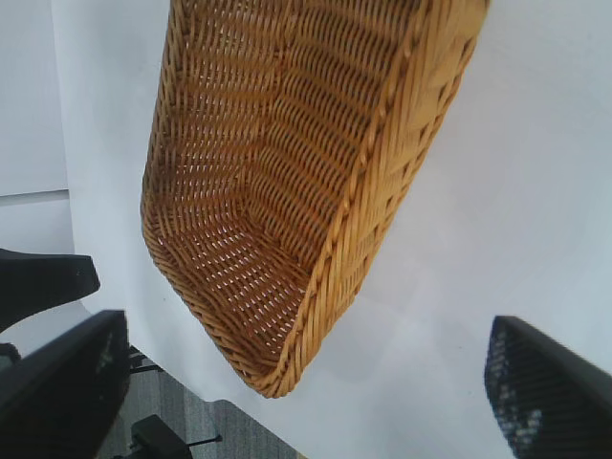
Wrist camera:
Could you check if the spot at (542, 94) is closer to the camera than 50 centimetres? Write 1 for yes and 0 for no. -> 1
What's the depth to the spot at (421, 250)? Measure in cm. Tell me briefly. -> Along the camera's viewing axis, the spot at (421, 250) is 29.1 centimetres out.
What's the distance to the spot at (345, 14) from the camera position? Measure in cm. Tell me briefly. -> In this image, the depth of the spot at (345, 14) is roughly 30.4 centimetres.
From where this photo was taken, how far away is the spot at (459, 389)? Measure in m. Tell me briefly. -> Measured from the camera, the spot at (459, 389) is 0.285 metres away.
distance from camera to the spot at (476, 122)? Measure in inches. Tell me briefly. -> The distance from the camera to the spot at (476, 122) is 10.1 inches.
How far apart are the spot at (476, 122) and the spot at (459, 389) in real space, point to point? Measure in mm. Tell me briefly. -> Taking depth into account, the spot at (476, 122) and the spot at (459, 389) are 151 millimetres apart.
